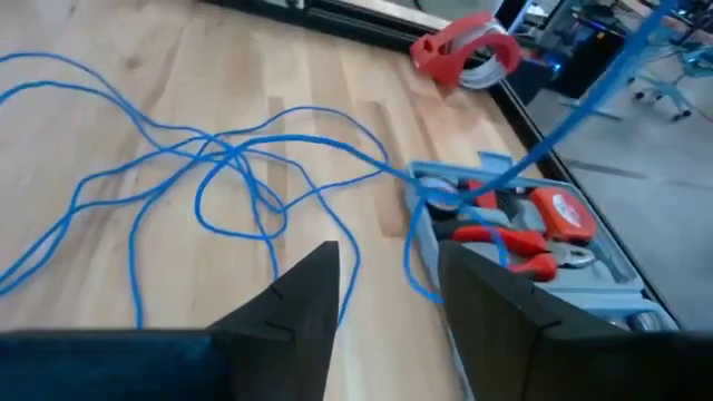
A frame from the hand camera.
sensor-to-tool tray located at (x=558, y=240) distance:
31.8 centimeters
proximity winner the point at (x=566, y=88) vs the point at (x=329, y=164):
The point at (x=329, y=164)
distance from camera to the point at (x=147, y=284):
20.2 centimeters
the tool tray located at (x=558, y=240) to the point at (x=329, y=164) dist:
21.6 centimeters
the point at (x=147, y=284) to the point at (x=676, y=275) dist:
243.5 centimeters
